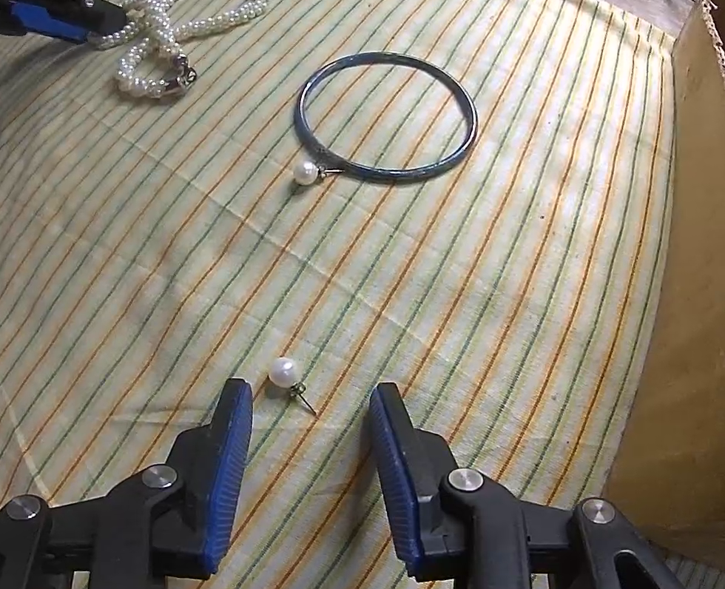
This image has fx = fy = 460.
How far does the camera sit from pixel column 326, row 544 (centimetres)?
11.5

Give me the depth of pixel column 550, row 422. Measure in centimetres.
12.7

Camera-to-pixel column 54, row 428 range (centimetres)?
12.3

